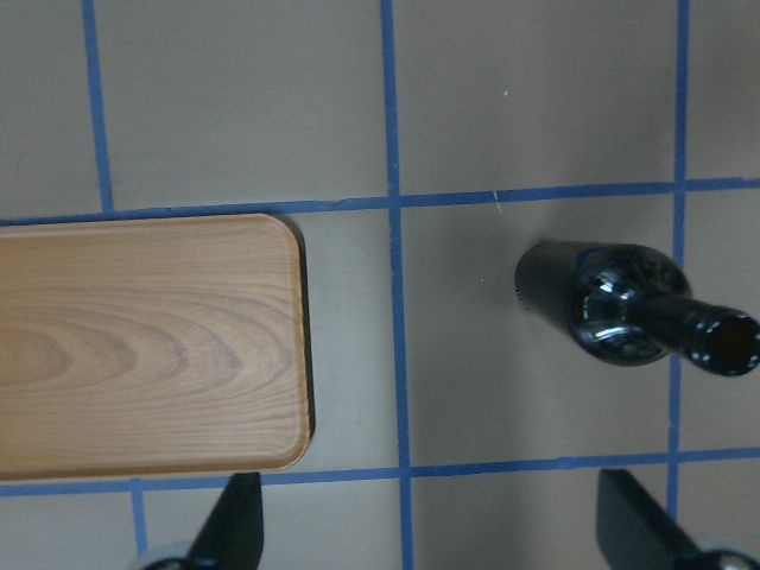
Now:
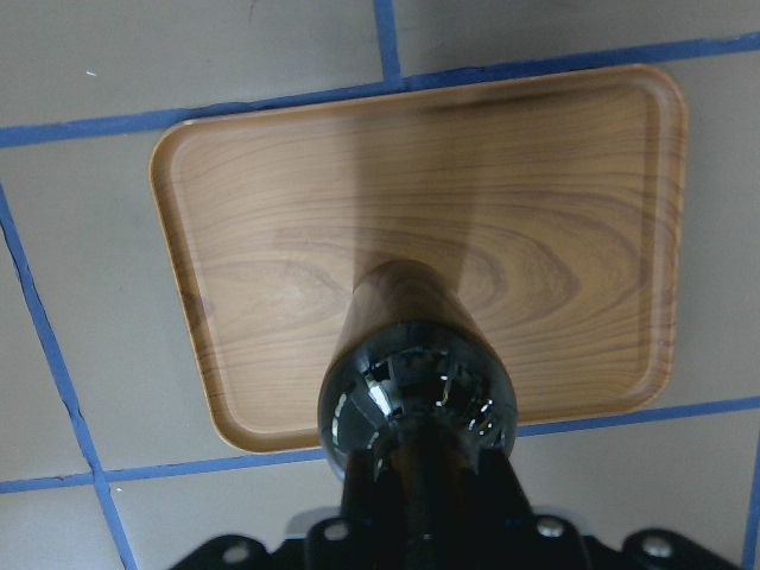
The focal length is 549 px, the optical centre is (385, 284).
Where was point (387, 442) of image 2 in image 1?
out of view
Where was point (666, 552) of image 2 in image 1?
on the gripper
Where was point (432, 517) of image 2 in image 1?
moved
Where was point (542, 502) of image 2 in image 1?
hidden
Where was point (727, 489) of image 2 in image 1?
[382, 554]
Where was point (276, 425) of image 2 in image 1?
[12, 460]
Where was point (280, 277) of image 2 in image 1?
[23, 340]
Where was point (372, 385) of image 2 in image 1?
out of view
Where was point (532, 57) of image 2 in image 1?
[200, 204]
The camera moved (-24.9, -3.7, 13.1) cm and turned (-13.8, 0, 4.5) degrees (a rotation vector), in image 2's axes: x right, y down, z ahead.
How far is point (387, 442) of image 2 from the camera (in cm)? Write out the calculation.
Same point in image 1: out of view, so can't triangulate
Depth by eye ~ 16.6 cm
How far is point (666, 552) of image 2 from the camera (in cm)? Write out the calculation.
Same point in image 1: it moves with the camera, so can't triangulate
Depth by eye ~ 10.3 cm
